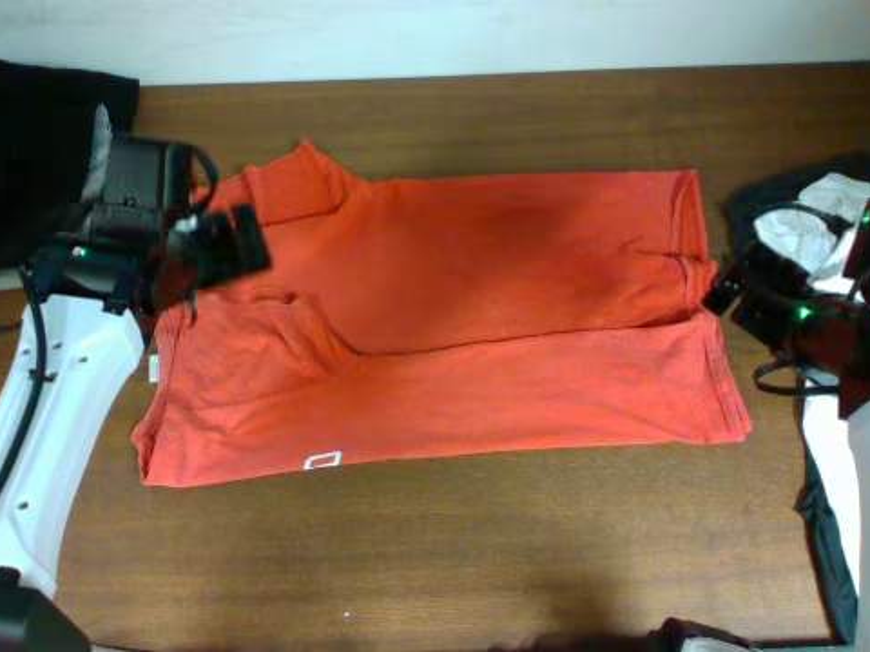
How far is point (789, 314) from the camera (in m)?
0.64
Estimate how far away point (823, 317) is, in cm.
59.5
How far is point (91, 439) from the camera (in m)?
0.50
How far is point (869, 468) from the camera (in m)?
0.48
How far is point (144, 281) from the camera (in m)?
0.53
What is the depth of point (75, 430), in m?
0.47
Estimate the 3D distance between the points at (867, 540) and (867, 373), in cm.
9.9
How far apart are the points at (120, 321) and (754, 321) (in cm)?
48.7
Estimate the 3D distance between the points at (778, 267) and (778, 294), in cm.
2.2
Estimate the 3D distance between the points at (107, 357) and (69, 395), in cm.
3.6
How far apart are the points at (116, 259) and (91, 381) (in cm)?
8.5
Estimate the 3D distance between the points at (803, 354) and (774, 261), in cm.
8.3
